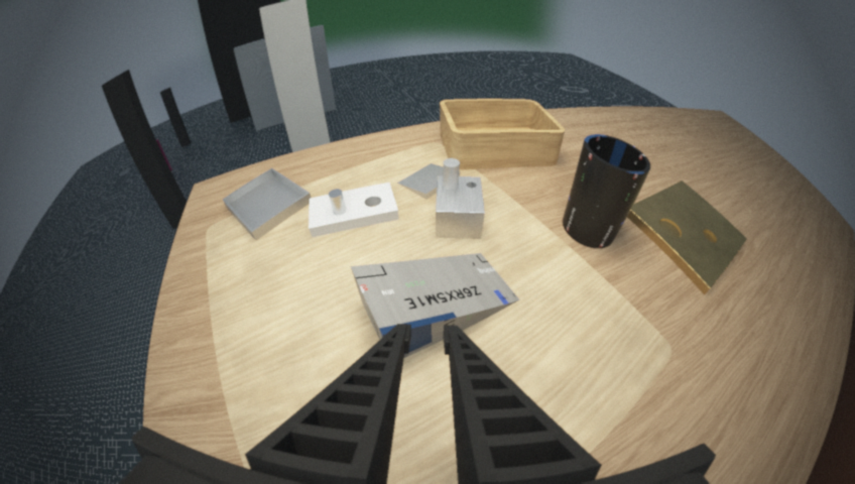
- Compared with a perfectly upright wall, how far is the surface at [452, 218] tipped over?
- approximately 0°
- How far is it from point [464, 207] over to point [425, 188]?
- approximately 3.6 in
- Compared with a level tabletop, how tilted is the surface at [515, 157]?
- approximately 90°
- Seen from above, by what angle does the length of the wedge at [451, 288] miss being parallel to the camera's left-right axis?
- approximately 27°
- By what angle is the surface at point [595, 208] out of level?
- approximately 88°
